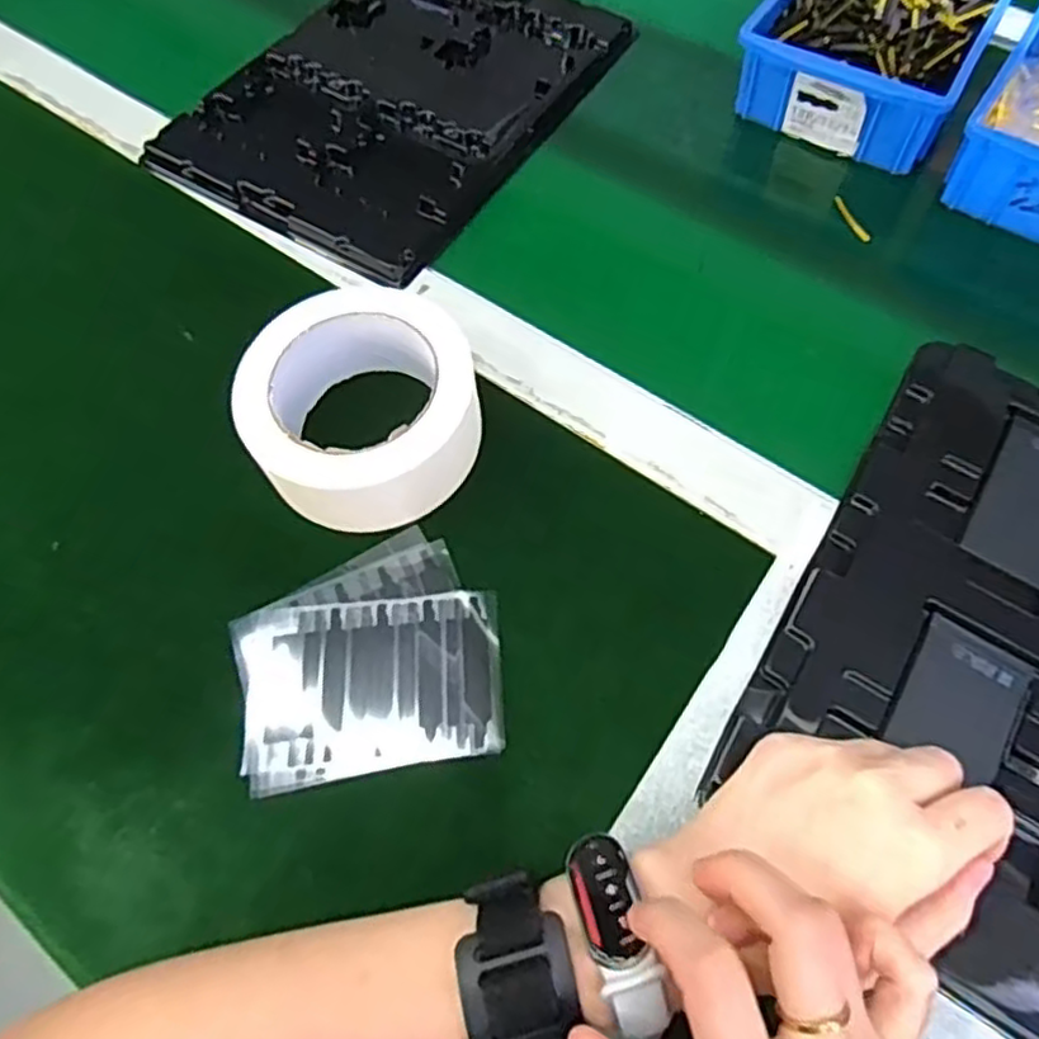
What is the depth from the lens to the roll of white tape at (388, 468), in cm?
39.6
